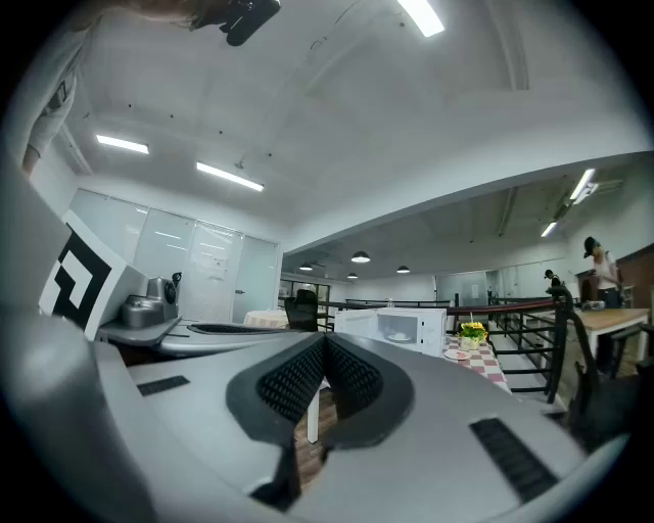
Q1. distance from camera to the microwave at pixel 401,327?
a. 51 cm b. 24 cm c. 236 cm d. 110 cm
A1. d

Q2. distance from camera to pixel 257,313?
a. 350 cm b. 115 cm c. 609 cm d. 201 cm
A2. d

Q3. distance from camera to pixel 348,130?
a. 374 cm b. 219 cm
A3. b

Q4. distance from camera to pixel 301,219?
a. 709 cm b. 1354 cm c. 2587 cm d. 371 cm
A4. d

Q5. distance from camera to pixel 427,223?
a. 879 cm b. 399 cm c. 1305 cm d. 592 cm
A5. b

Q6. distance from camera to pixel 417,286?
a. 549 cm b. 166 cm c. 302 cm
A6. a

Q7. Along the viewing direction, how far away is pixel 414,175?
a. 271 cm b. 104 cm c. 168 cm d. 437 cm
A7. c

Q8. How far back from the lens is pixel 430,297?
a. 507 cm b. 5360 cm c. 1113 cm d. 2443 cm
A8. a

